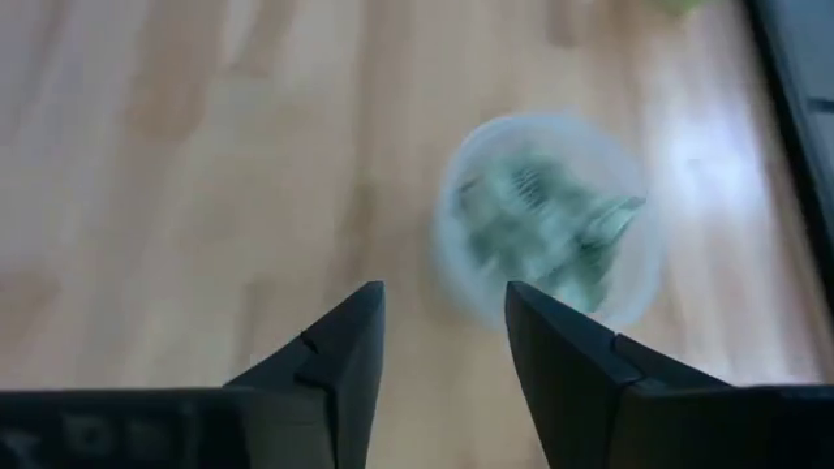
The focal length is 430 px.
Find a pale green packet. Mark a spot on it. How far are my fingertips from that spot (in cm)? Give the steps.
Where the fingertips would meet: at (455, 304), depth ≈ 10.9 cm
Pale green packet: at (545, 227), depth ≈ 19.1 cm
Forward = object depth − fingertip depth = 19.1 − 10.9 = 8.2 cm
Right of the fingertips ≈ 4.8 cm
Down from the fingertips ≈ -2.1 cm
Straight-line distance = √(forward² + right² + down²) = √(8.2² + 4.8² + (-2.1)²) = 9.7 cm
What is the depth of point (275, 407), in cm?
3.9
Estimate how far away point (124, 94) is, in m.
0.247
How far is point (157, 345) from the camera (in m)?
0.209
